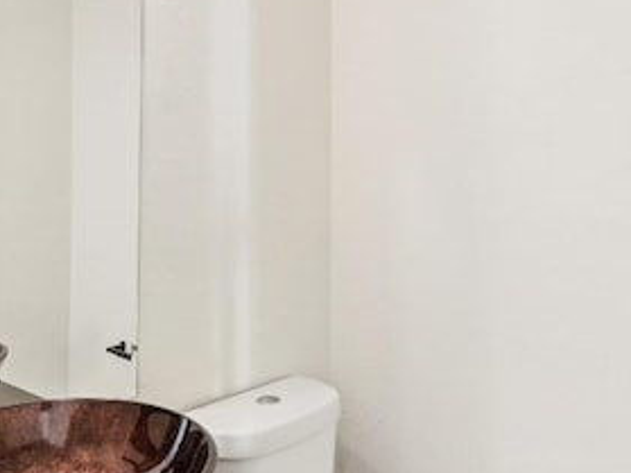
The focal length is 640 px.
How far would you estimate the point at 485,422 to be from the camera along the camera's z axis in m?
1.50

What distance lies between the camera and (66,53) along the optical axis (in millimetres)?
1156

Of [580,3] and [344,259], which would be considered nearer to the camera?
[580,3]

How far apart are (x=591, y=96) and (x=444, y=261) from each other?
48cm

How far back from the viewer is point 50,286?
1158 mm

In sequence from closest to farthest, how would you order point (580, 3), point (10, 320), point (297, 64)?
1. point (10, 320)
2. point (580, 3)
3. point (297, 64)

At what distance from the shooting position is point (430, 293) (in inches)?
61.3

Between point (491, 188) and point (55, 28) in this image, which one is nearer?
point (55, 28)

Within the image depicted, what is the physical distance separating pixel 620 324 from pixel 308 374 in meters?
0.76

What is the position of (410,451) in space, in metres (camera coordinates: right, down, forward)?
(0.23, 0.53, 1.62)

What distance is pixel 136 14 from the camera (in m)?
1.24

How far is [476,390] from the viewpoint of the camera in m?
1.50

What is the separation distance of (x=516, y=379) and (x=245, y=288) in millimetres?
640

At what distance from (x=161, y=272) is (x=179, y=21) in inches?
21.1

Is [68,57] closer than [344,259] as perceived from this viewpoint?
Yes

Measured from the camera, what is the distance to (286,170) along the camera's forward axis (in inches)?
62.2

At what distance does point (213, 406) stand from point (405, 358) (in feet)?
1.62

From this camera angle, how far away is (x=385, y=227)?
63.9 inches

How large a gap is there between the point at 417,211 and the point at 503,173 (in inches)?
9.0

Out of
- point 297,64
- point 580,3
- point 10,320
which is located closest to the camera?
point 10,320

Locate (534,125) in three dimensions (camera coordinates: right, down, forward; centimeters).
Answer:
(47, -24, 139)

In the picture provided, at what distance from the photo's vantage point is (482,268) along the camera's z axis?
1.47m

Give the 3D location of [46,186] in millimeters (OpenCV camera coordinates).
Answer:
(-493, -93, 1137)
